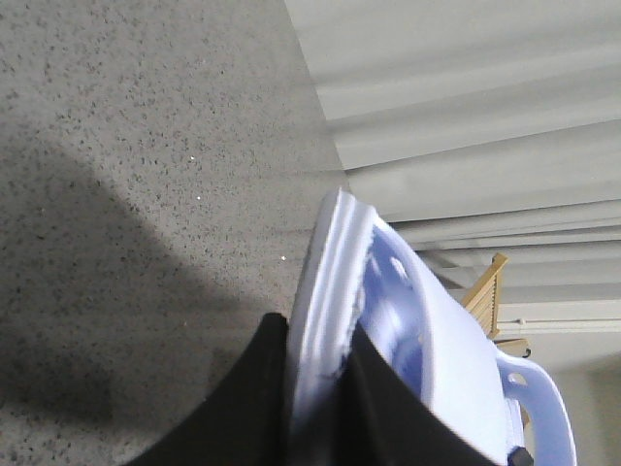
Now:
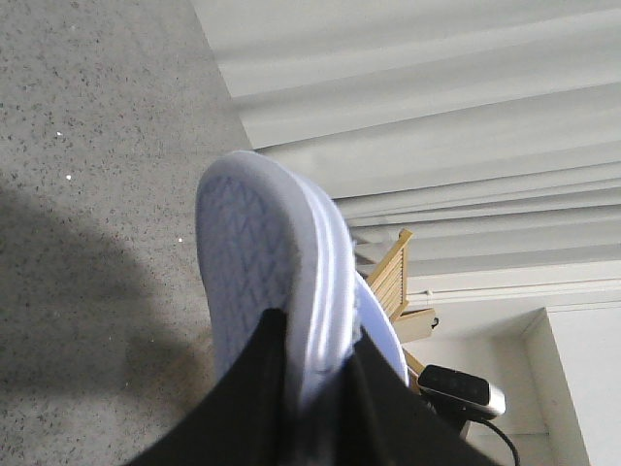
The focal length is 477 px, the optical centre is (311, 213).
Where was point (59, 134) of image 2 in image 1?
[192, 158]
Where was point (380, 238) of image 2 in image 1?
[471, 262]
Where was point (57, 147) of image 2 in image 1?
[190, 170]
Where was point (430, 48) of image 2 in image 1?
[534, 66]
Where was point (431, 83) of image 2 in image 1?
[533, 103]
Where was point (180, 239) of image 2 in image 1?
[283, 257]
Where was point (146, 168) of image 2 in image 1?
[257, 189]
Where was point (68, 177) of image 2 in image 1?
[198, 197]
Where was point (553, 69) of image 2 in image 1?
out of view
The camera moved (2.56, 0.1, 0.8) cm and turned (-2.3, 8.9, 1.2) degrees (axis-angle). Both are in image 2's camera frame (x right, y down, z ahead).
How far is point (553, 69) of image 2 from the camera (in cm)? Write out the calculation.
Match in image 1: out of view, so can't triangulate
Depth by eye ≈ 70.8 cm
